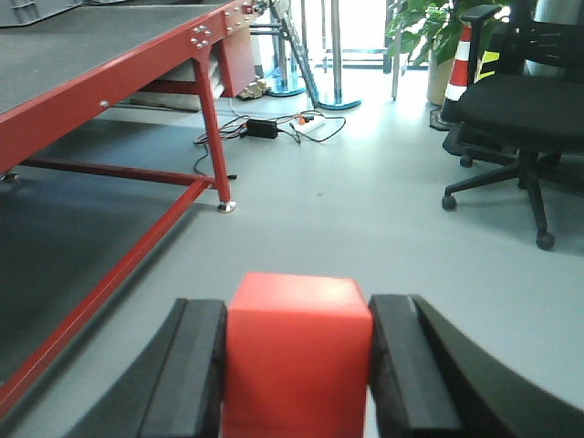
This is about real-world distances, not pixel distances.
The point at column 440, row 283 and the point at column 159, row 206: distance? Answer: 1.19 m
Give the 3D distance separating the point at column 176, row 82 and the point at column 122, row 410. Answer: 1.66 m
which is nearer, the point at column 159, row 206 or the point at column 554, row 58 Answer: The point at column 554, row 58
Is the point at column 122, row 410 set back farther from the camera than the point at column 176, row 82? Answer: Nope
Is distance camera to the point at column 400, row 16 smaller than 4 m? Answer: Yep
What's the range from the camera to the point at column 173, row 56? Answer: 1.41 m
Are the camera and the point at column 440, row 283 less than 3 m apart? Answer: Yep
